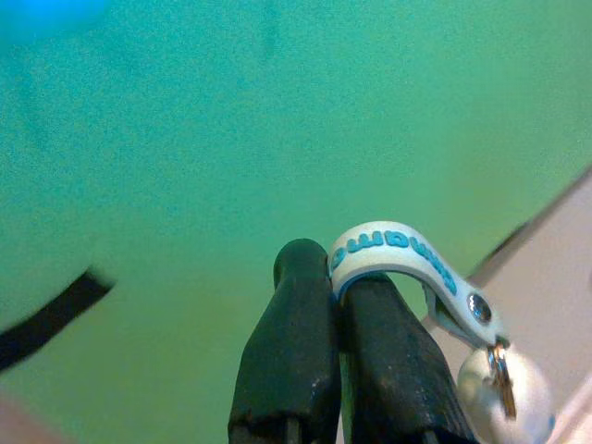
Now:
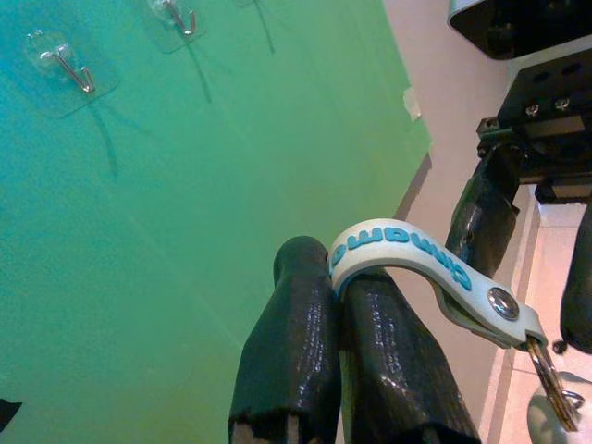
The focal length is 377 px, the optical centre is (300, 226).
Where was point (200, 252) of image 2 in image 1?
[318, 186]
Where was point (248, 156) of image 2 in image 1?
[404, 87]
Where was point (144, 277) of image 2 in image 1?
[253, 197]
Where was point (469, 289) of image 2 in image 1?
on the gripper
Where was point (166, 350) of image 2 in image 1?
[252, 281]
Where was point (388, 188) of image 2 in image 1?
[537, 172]
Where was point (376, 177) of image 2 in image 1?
[530, 155]
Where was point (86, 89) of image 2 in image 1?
out of view
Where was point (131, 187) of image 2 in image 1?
[269, 85]
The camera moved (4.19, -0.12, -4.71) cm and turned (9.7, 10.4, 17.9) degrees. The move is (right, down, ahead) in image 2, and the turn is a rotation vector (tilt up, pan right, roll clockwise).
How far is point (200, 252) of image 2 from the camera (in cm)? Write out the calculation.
In image 1: (318, 186)
Lens distortion: small
Corrected for the turn = (318, 186) rotated by (-9.7, -10.4, -17.9) degrees = (247, 256)
Parallax in x = 247 - 200 = 47 px
Pixels from centre = 247 - 300 = -53 px
Depth = (focal length × move right - pixels from centre × move ahead) / parallax = (377 × 4.19 - (-53) × (-4.71)) / 47 = (1579.63 - 249.63) / 47 = 1330 / 47 = 28.3 cm
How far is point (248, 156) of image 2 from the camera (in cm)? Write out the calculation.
In image 1: (404, 87)
Lens distortion: small
Corrected for the turn = (404, 87) rotated by (-9.7, -10.4, -17.9) degrees = (296, 144)
Parallax in x = 296 - 248 = 48 px
Pixels from centre = 296 - 300 = -4 px
Depth = (focal length × move right - pixels from centre × move ahead) / parallax = (377 × 4.19 - (-4) × (-4.71)) / 48 = (1579.63 - 18.84) / 48 = 1560.79 / 48 = 32.5 cm
